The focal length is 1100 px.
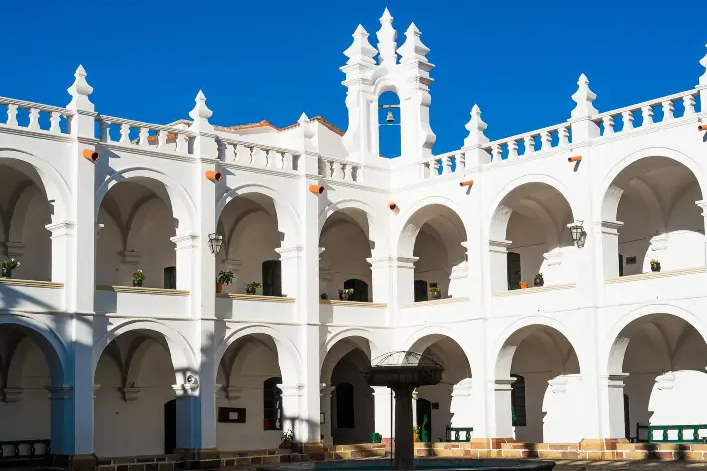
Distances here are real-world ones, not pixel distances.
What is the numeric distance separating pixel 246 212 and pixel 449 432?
8.47 metres

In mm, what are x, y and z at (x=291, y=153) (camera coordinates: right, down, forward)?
(-1632, -2159, 28869)

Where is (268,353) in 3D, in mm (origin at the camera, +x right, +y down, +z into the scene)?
(-2422, 3361, 31271)

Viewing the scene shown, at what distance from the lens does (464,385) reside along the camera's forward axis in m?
31.0

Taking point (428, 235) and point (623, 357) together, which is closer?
point (623, 357)

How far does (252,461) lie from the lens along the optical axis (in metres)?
27.2

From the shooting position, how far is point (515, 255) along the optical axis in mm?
31276

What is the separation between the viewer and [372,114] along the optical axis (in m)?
31.9

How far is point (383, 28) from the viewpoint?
3299 cm

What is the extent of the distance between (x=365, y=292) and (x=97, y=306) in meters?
10.8

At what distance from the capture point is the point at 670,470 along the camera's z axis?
2147cm

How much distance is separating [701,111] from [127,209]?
14.5m

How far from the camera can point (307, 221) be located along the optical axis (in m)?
28.7

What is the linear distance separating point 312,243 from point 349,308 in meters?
2.19

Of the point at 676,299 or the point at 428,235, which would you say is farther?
the point at 428,235

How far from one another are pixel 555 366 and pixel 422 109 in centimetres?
815

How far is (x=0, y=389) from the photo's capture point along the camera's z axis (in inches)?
1042

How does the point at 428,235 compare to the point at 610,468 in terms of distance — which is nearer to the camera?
the point at 610,468

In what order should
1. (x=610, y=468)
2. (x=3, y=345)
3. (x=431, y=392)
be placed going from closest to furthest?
1. (x=610, y=468)
2. (x=3, y=345)
3. (x=431, y=392)

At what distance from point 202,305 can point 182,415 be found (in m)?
2.64

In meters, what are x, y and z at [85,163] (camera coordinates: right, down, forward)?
(-6.06, -1.63, 24.67)

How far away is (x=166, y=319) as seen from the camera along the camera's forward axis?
2589 centimetres

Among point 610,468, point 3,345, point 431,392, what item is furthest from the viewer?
point 431,392
